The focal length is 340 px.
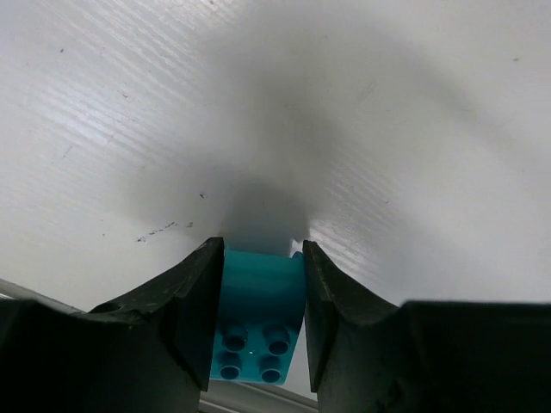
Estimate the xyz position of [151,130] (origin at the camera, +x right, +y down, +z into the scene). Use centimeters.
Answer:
(-4.8, -3.1, 13.1)

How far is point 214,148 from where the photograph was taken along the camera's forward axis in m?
0.135

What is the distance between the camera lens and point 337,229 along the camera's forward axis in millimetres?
155

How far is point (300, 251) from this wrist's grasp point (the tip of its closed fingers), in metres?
0.018

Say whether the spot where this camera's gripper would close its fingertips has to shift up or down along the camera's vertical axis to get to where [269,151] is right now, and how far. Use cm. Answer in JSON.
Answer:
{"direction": "up", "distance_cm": 4.0}

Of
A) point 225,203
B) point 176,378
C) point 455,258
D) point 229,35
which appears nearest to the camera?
point 176,378

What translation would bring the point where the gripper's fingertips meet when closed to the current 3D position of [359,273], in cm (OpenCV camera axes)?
(4.8, 1.5, 1.8)

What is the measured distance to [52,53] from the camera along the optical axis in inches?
4.60

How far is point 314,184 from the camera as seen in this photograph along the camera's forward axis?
145 millimetres

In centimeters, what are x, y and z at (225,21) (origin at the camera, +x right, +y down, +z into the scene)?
(-1.7, -6.5, 11.5)

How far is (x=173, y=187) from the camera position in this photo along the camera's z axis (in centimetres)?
14.2

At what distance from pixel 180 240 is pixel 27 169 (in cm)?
6.7

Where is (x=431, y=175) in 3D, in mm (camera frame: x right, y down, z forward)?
(68, -15, 146)

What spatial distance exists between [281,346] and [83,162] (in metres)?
0.106

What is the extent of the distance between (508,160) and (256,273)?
11.8 cm

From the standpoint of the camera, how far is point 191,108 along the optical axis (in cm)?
12.8

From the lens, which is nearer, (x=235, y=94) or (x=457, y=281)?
(x=235, y=94)

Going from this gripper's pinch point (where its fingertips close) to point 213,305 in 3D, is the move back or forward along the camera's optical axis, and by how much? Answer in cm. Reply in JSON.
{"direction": "back", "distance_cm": 2.9}

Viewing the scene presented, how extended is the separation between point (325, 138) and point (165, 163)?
6.5 cm

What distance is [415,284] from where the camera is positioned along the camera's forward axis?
17.3cm

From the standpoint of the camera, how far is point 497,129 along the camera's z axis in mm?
138

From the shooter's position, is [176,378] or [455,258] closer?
[176,378]

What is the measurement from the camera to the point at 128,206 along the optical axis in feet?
0.475

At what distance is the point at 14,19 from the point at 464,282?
0.723ft

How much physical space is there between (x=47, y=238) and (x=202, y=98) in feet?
0.313

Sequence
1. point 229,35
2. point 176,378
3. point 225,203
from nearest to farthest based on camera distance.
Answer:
point 176,378, point 229,35, point 225,203

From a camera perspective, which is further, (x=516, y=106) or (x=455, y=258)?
(x=455, y=258)
